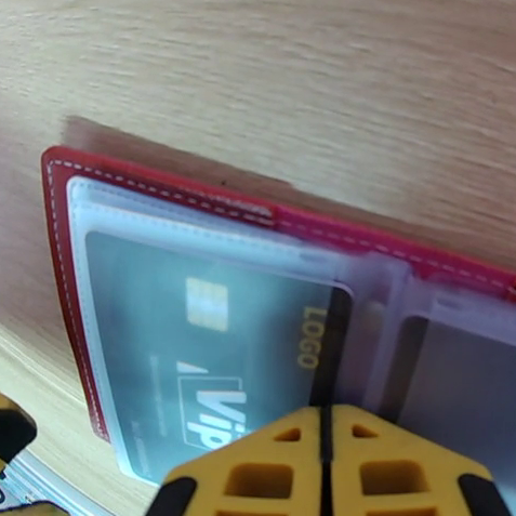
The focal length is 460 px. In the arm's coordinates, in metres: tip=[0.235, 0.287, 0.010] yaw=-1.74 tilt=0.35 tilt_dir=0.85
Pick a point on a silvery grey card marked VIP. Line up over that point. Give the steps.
Silvery grey card marked VIP: pixel (199, 334)
Spot straight below the gripper: (340, 408)
Offset right in the image ≈ -0.026 m
Offset up in the image ≈ 0.022 m
Image right, in the arm's axes = (cos(yaw), sin(yaw)) = (cos(-1.74), sin(-1.74)) = (-0.168, -0.986)
Image up, in the arm's axes = (-sin(yaw), cos(yaw)) = (0.986, -0.168)
Move = offset right × image right + offset up × image up = -0.026 × (-0.168, -0.986) + 0.022 × (0.986, -0.168) = (0.026, 0.022) m
Target = tip + move = (0.235, 0.287) + (0.026, 0.022) = (0.261, 0.309) m
Length of the move = √(0.026² + 0.022²) = 0.034 m
Lined up to begin with (within 0.02 m)? 0.034 ≥ 0.02, so no
